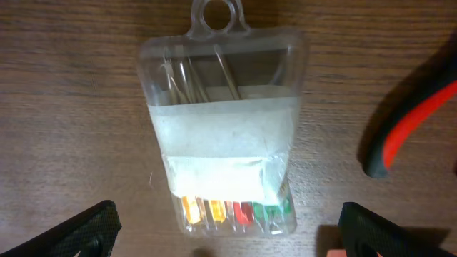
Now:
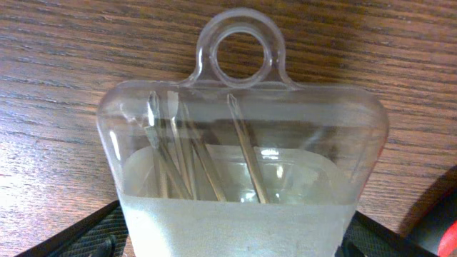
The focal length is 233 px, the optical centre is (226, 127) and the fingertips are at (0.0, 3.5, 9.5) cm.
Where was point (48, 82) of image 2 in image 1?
[95, 53]
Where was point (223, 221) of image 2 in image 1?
[215, 115]
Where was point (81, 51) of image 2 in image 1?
[116, 30]
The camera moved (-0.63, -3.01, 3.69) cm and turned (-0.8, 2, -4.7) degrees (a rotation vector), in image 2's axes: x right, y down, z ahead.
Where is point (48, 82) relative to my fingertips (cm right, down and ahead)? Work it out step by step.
Same point in image 1: (95, 53)
Lens distortion: small
Without the rotation = (95, 53) rotated by (0.8, -2, 4.7) degrees = (90, 37)
Disparity in y = 37 - 82 = -45 px
Pixels from centre = 37 - 127 = -90 px
Depth = (focal length · move down - pixels from centre · move ahead) / disparity = (233 · (-3.01) - (-90) · 3.69) / (-45) = (-701.33 - (-332.1)) / (-45) = -369.23 / (-45) = 8.2 cm
Right of the camera = (x - centre x) · depth / focal length = (48 - 226) · 8.2 / 233 = -6.3 cm
Down from the camera = (y - centre y) · depth / focal length = (82 - 127) · 8.2 / 233 = -1.6 cm
From the fingertips = (right, down, depth) - fingertips = (-6.3, -1.6, 8.2) - (0.0, 3.5, 9.5) = (-6.3, -5.1, -1.3) cm
If I closed now, would that point be between the fingertips? no
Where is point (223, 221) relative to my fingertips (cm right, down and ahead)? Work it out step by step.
Same point in image 1: (215, 115)
Lens distortion: small
Without the rotation = (215, 115) rotated by (0.8, -2, 4.7) degrees = (208, 111)
Disparity in y = 111 - 221 = -110 px
Pixels from centre = 111 - 127 = -16 px
Depth = (focal length · move down - pixels from centre · move ahead) / disparity = (233 · (-3.01) - (-16) · 3.69) / (-110) = (-701.33 - (-59.04)) / (-110) = -642.29 / (-110) = 5.8 cm
Right of the camera = (x - centre x) · depth / focal length = (223 - 226) · 5.8 / 233 = -0.1 cm
Down from the camera = (y - centre y) · depth / focal length = (221 - 127) · 5.8 / 233 = 2.3 cm
From the fingertips = (right, down, depth) - fingertips = (-0.1, 2.3, 5.8) - (0.0, 3.5, 9.5) = (-0.1, -1.2, -3.7) cm
If I closed now, would that point be between the fingertips? no
